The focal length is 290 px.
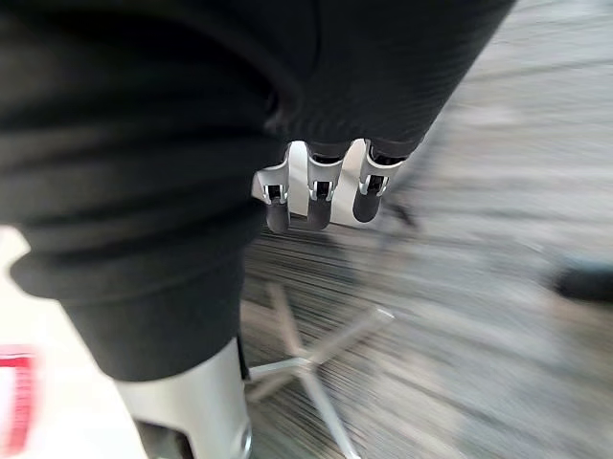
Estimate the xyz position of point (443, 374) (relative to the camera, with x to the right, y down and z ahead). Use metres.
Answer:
(0.272, 0.251, 0.544)

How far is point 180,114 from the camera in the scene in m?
0.04

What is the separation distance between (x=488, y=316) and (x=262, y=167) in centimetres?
59.2

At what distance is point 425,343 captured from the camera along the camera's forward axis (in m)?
0.57

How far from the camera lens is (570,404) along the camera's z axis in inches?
17.24

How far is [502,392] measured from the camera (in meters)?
0.49

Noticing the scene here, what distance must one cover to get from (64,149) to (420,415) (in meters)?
0.68

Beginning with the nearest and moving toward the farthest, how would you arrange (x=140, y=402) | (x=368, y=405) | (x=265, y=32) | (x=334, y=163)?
(x=265, y=32) → (x=140, y=402) → (x=334, y=163) → (x=368, y=405)

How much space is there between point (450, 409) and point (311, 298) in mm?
362

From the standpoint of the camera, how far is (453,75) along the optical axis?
0.197ft

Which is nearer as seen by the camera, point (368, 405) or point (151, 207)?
point (151, 207)

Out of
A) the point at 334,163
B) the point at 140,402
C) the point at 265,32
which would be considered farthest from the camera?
the point at 334,163

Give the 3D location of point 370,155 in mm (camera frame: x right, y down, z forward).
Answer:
(27, -33, 112)

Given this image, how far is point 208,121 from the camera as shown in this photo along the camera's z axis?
48mm

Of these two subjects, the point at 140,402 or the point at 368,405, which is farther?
the point at 368,405

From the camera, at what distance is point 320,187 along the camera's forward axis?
14.5cm

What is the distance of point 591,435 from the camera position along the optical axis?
41.7 cm

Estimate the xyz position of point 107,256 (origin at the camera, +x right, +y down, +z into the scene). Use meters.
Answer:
(-0.033, 0.003, 0.050)

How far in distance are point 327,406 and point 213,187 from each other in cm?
71.0

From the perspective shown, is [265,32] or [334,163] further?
[334,163]

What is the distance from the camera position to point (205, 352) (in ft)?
0.22

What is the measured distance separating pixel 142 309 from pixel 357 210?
5.77 inches

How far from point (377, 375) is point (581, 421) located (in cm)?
32.3
